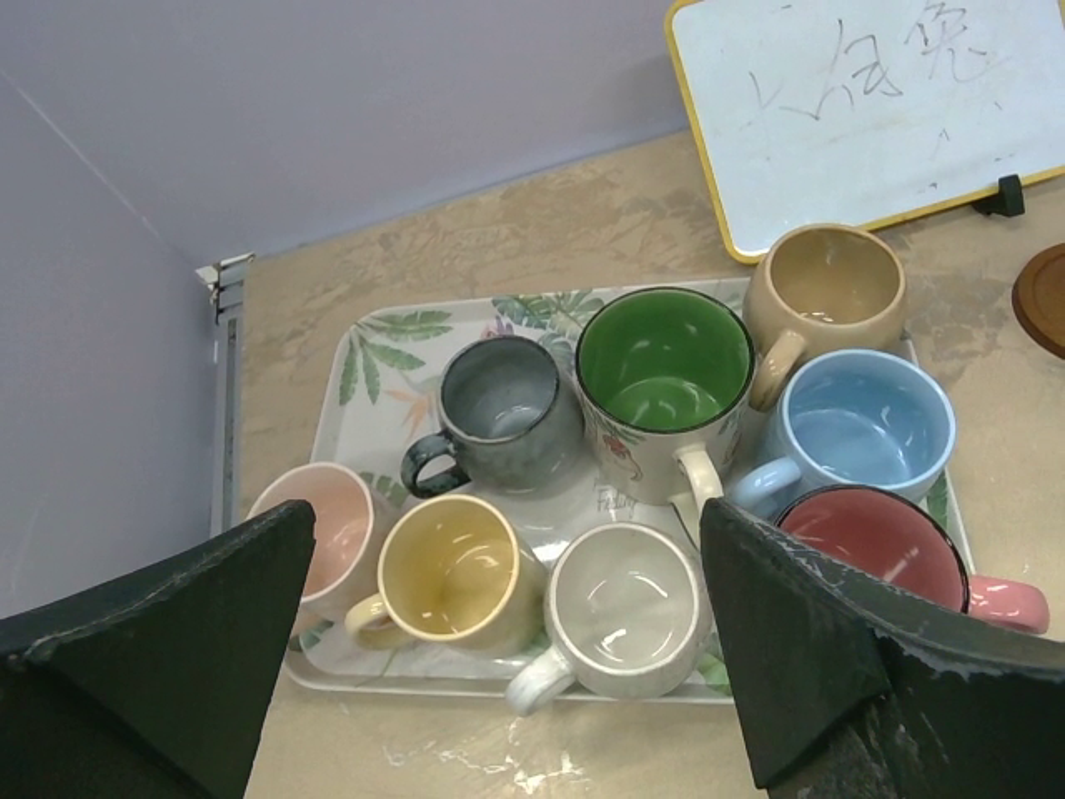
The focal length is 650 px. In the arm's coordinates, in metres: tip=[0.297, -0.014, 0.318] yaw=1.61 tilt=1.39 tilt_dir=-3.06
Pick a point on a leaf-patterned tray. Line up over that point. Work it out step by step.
Leaf-patterned tray: pixel (390, 358)
Spot straight below the gripper: (602, 673)
Error right in the image ≈ -0.176 m
Error up in the image ≈ 0.269 m
Image right, in the arm's axes = (cos(yaw), sin(yaw)) = (cos(1.61), sin(1.61)) = (-0.039, 0.999)
Image up, in the arm's axes = (-sin(yaw), cos(yaw)) = (-0.999, -0.039)
Move = error right × image right + error up × image up = -0.176 × (-0.039, 0.999) + 0.269 × (-0.999, -0.039) = (-0.262, -0.186) m
New position = tip + move = (0.297, -0.014) + (-0.262, -0.186) = (0.035, -0.200) m
Length of the move = √((-0.262)² + (-0.186)²) = 0.321 m
Lined up already (within 0.02 m)? 0.321 ≥ 0.02, so no
